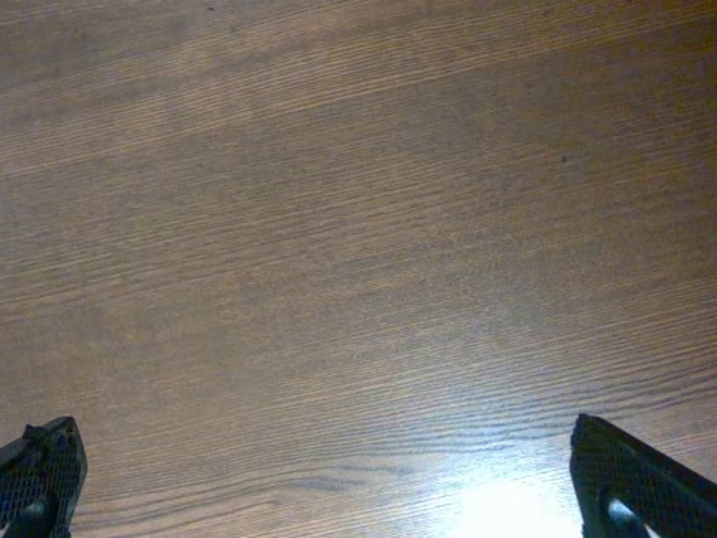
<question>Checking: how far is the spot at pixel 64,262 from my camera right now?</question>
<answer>0.332 meters</answer>
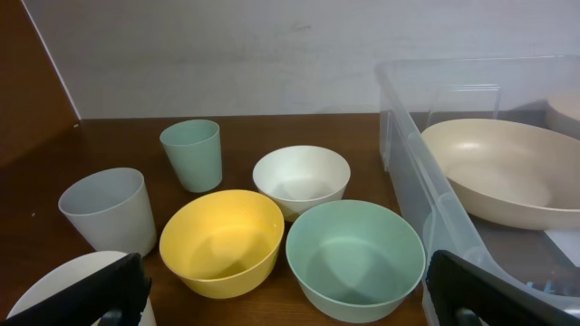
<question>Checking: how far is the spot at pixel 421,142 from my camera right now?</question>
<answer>0.256 meters</answer>
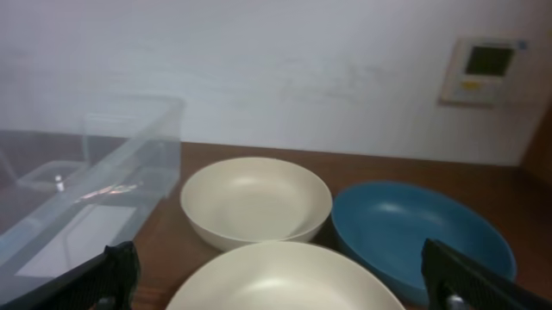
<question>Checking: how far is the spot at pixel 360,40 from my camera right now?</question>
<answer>0.530 meters</answer>
